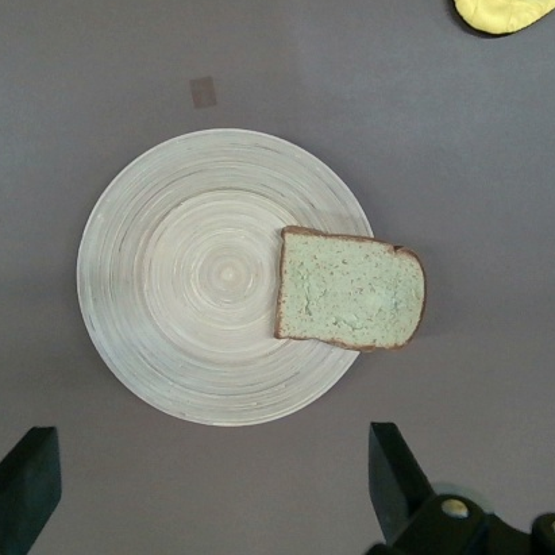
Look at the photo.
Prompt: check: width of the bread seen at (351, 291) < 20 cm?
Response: yes

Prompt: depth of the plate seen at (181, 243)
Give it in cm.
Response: Around 54.4 cm.

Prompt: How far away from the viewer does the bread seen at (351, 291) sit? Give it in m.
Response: It's roughly 0.506 m from the lens.

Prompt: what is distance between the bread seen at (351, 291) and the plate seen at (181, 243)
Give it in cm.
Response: roughly 17.9 cm

